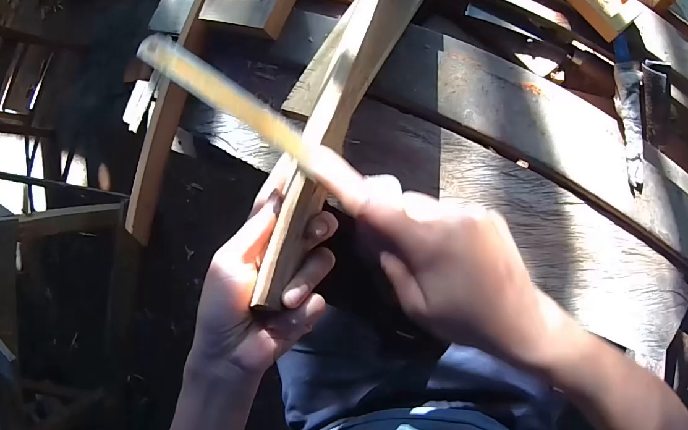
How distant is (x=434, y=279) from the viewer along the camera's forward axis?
199 mm

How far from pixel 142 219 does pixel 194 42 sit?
216 millimetres

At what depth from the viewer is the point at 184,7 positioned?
420 mm

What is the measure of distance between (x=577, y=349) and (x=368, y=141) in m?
0.265

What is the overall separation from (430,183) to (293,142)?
6.73 inches

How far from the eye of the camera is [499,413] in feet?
1.108

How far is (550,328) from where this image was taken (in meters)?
0.201

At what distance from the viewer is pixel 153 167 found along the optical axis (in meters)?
0.398

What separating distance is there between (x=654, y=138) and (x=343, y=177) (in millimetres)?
363

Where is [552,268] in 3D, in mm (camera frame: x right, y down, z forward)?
(207, 47, 334)

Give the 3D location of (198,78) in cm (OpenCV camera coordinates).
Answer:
(-9.1, -9.0, 22.1)

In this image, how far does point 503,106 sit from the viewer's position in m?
0.336

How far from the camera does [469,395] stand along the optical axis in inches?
14.12

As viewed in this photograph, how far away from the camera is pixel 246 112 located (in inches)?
8.83

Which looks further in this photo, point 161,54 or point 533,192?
point 533,192

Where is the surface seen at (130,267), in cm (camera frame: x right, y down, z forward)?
(-73.6, 15.9, 115.4)

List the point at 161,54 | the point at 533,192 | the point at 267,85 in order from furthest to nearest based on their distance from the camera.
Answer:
the point at 267,85 → the point at 533,192 → the point at 161,54

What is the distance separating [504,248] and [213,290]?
7.11 inches

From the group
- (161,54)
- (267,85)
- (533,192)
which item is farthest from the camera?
(267,85)

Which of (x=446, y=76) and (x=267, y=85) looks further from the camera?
(x=267, y=85)

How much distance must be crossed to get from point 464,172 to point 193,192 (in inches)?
41.07

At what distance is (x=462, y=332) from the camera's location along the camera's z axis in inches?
7.89

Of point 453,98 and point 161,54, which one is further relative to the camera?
point 453,98
